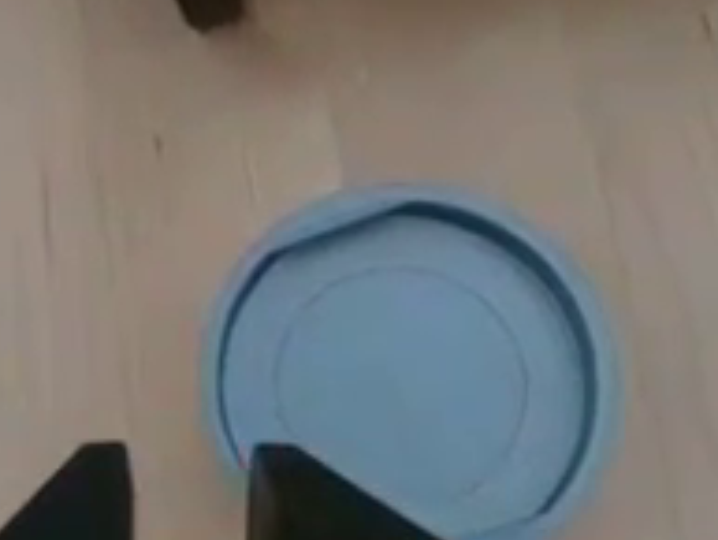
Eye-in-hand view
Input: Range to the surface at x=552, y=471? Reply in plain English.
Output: From the viewpoint of this photo, the surface at x=552, y=471 is 19.2 centimetres away.
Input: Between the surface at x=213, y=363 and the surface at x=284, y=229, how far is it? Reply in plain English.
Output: Measured point to point, the surface at x=284, y=229 and the surface at x=213, y=363 are 2.5 centimetres apart.
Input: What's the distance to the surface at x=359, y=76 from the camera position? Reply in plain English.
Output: The camera is separated from the surface at x=359, y=76 by 24.0 centimetres.
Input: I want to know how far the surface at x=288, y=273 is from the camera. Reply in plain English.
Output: The surface at x=288, y=273 sits 19.8 centimetres from the camera.
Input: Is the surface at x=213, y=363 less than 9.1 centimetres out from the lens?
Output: No.
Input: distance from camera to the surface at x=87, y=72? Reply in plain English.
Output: The surface at x=87, y=72 lies at roughly 23.8 centimetres from the camera.
